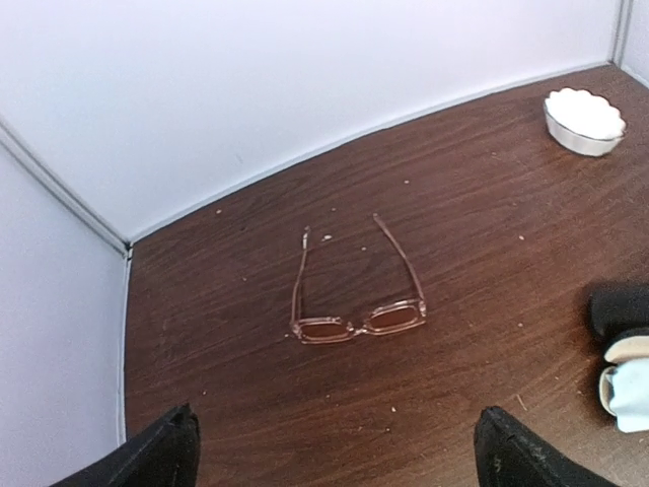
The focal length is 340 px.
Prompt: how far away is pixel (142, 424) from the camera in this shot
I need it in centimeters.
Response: Roughly 37.7 centimeters from the viewpoint.

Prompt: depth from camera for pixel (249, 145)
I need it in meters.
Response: Close to 0.539 meters.

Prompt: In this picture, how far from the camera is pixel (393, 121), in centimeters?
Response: 55.5 centimeters, roughly.

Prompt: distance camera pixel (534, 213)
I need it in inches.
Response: I'd estimate 15.2 inches.

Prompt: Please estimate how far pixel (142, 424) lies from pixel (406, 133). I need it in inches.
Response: About 23.5 inches apart.

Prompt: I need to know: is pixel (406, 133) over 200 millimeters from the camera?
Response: yes

